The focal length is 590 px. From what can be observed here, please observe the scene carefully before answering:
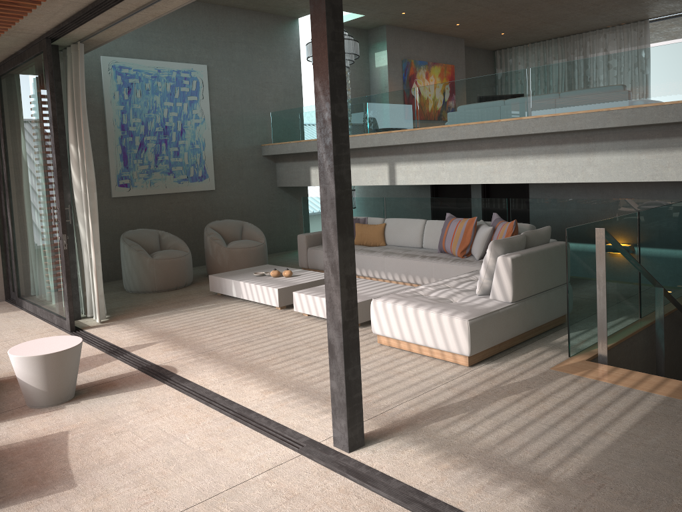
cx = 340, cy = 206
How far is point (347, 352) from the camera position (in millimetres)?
3119

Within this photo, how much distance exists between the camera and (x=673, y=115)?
5.55 metres

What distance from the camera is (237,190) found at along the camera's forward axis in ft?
33.3

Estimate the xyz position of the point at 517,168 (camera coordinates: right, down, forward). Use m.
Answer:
(2.14, -0.46, 7.12)

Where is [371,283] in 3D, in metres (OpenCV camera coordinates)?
(0.33, 0.82, 6.35)

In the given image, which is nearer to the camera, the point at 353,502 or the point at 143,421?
the point at 353,502

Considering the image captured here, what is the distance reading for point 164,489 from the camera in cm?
291

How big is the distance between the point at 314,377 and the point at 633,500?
225cm

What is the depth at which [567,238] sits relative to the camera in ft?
14.3

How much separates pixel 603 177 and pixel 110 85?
22.2 feet

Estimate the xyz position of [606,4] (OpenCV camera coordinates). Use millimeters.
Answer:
(5014, -3817, 11120)

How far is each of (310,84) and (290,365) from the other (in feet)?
25.1

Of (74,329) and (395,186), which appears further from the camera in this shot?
(395,186)

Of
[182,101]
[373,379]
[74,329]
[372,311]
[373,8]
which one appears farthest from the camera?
[373,8]

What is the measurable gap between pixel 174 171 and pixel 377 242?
3521mm

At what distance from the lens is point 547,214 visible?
7429mm

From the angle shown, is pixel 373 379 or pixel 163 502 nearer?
pixel 163 502

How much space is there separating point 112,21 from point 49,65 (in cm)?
88

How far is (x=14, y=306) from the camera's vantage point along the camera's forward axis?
738 cm

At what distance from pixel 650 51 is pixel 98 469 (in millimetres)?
5914

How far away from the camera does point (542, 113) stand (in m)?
6.73

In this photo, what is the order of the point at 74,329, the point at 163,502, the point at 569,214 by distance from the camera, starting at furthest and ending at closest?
1. the point at 569,214
2. the point at 74,329
3. the point at 163,502

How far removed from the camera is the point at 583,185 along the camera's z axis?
8.24 m
